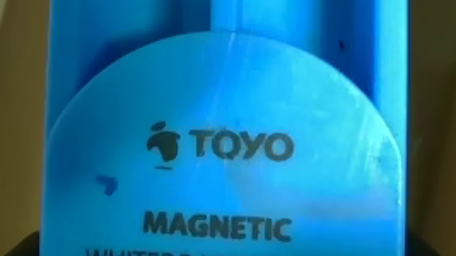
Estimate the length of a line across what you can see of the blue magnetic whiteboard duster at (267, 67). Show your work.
Real size ≈ 5.2 cm
Edges: (48, 63), (405, 70)
Apparent size = sqrt((405 - 48)^2 + (70 - 63)^2) = 357 px
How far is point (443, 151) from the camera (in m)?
0.211
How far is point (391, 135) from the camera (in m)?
0.073
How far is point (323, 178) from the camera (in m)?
0.073
